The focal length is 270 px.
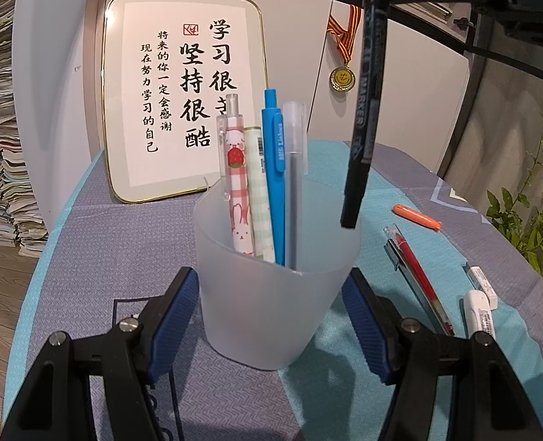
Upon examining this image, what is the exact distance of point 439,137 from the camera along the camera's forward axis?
72.7 cm

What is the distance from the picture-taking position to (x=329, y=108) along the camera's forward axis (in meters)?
0.612

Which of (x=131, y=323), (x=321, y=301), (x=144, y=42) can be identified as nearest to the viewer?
(x=131, y=323)

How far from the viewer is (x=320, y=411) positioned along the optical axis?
4.78 inches

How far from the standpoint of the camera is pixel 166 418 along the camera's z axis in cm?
10.4

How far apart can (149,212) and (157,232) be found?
31 mm

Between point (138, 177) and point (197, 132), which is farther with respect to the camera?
point (197, 132)

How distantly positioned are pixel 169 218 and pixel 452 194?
43.5 cm

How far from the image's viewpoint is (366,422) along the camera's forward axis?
115 millimetres

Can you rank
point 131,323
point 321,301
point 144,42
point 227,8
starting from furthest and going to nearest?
point 227,8
point 144,42
point 321,301
point 131,323

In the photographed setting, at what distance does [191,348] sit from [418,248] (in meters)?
0.239

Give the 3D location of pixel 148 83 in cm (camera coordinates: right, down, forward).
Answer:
(-12.5, -13.5, 22.1)

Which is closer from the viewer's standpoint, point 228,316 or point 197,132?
point 228,316

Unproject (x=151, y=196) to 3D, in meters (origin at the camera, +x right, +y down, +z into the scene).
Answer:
(-0.121, -0.023, 0.248)

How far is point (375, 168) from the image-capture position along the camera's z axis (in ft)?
1.331

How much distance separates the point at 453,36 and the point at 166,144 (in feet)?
2.862

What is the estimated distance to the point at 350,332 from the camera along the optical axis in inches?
6.65

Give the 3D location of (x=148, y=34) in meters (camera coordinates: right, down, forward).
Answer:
(-0.130, -0.191, 0.205)

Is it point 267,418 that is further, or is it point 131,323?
point 267,418

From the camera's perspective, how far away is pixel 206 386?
12.6 cm

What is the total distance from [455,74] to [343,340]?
86.1 cm

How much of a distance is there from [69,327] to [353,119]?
2.315 ft

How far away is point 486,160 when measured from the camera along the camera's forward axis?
2.205 feet
